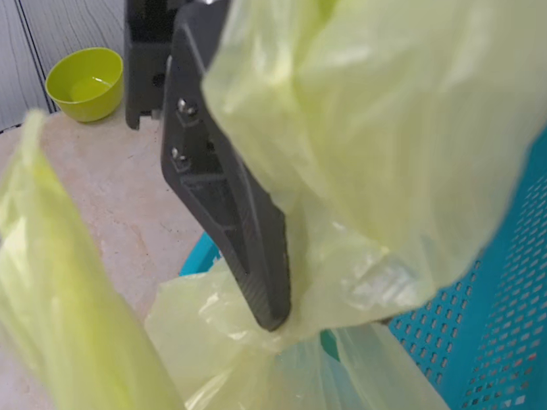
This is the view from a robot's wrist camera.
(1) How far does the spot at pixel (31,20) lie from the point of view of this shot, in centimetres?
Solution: 62.9 cm
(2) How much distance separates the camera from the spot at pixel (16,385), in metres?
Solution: 0.396 m
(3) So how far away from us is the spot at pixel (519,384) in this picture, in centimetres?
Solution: 31.7 cm
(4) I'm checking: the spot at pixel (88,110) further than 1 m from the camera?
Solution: no
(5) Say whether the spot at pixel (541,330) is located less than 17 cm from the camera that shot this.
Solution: no
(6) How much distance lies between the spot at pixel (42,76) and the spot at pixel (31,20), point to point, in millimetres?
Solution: 75 mm
